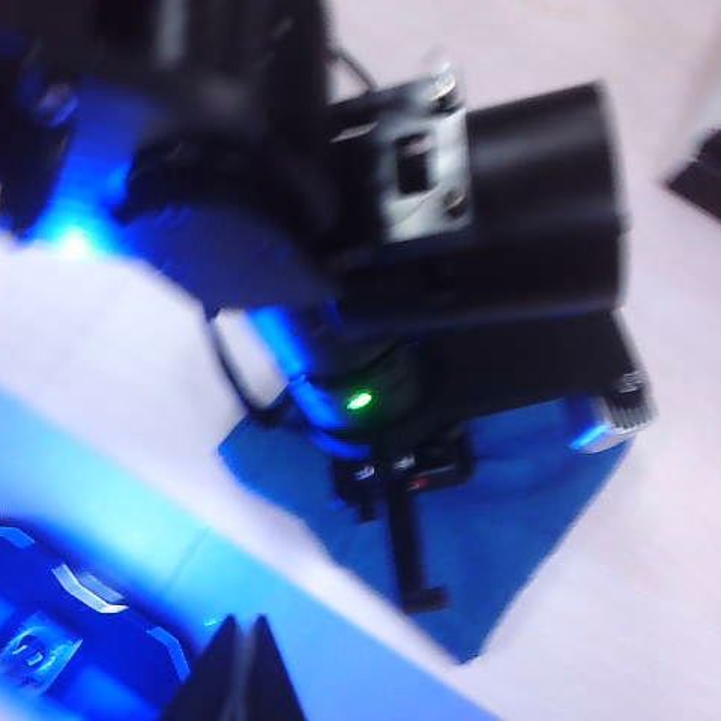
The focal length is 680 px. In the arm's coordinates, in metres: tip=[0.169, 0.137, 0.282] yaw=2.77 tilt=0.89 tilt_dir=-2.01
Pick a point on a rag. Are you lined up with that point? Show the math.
Rag: at (524, 497)
Going straight down, the gripper lands at: (247, 603)
Error right in the picture ≈ 0.138 m
Error up in the picture ≈ 0.054 m
Picture right, in the arm's axes = (cos(yaw), sin(yaw)) = (cos(2.77), sin(2.77)) = (-0.932, 0.363)
Picture up, in the arm's axes = (-sin(yaw), cos(yaw)) = (-0.363, -0.932)
Move = error right × picture right + error up × picture up = 0.138 × (-0.932, 0.363) + 0.054 × (-0.363, -0.932) = (-0.148, 0.000) m
Target = tip + move = (0.169, 0.137) + (-0.148, 0.000) = (0.021, 0.137) m
Distance to move = √((-0.148)² + 0.000²) = 0.148 m
Lined up (within 0.02 m)? 0.148 ≥ 0.02, so no
